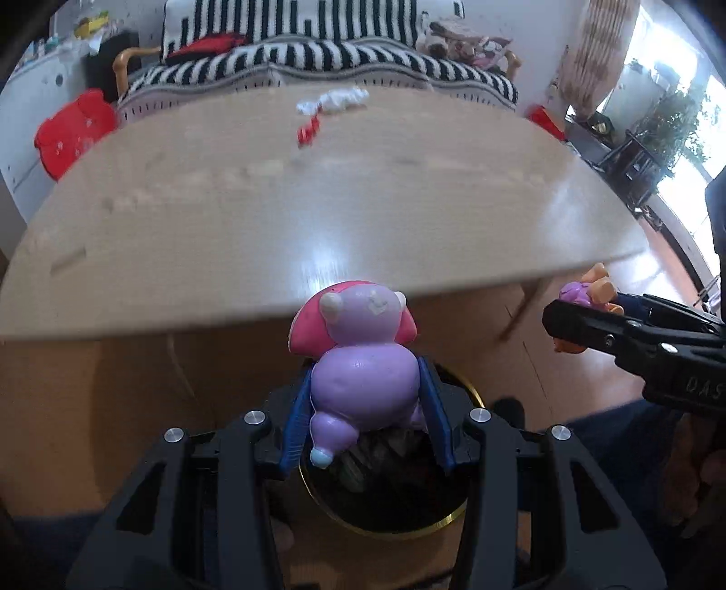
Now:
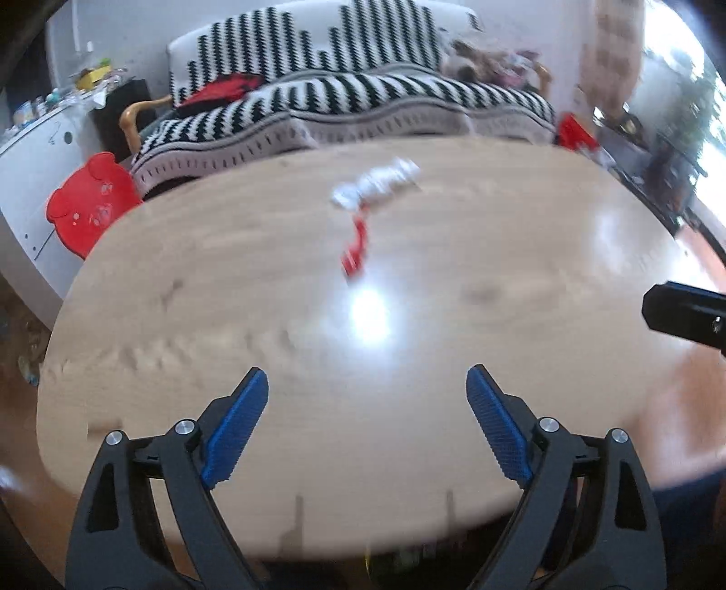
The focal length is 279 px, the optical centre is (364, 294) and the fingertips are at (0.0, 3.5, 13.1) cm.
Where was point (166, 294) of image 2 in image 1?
[149, 162]
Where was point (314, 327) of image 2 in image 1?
[268, 166]
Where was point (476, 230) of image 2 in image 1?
[408, 133]
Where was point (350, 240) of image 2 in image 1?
[306, 128]
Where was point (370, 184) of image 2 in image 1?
[328, 97]
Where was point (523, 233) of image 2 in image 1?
[448, 141]
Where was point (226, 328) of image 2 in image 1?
[197, 172]
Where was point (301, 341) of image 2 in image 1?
[256, 173]
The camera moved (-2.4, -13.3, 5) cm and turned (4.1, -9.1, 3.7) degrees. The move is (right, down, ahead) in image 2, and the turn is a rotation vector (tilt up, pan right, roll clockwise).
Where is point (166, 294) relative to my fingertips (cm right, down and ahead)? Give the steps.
Same point in image 1: (149, 162)
Lens distortion: too large to triangulate
Depth by eye ≈ 25.4 cm
Right of the camera ≈ -22.0 cm
Down from the camera ≈ 0.0 cm
From the fingertips = (right, down, depth) − fingertips = (-22.0, 0.0, 25.4) − (0.0, 3.5, 13.1) = (-22.0, -3.5, 12.3) cm
Would the fingertips close on that exact spot? no
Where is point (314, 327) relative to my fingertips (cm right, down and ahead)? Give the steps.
Same point in image 1: (268, 166)
Lens distortion: too large to triangulate
Depth by eye ≈ 22.3 cm
Right of the camera = (x − centre x) × depth ÷ focal length = (314 − 364) × 22.3 ÷ 279 = -4.0 cm
Down from the camera = (y − centre y) × depth ÷ focal length = (327 − 294) × 22.3 ÷ 279 = 2.6 cm
From the fingertips = (right, down, depth) − fingertips = (-4.0, 2.6, 22.3) − (0.0, 3.5, 13.1) = (-4.0, -0.9, 9.2) cm
Would the fingertips close on that exact spot? no
